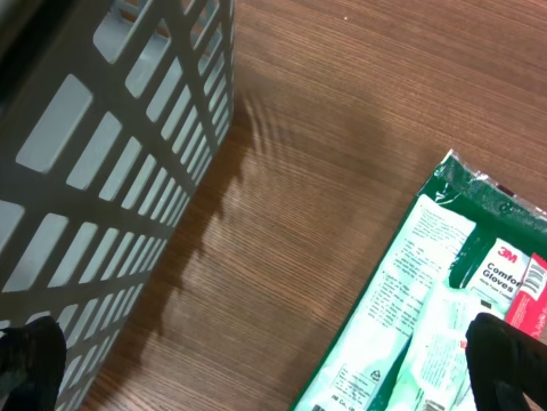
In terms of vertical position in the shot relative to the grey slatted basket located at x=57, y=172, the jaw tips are further down.
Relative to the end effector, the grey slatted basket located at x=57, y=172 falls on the left.
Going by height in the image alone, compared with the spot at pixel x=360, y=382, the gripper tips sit higher.
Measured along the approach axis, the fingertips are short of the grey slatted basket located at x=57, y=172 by 0.05m.
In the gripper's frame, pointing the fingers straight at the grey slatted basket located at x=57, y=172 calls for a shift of 0.07m to the left and 0.03m up.
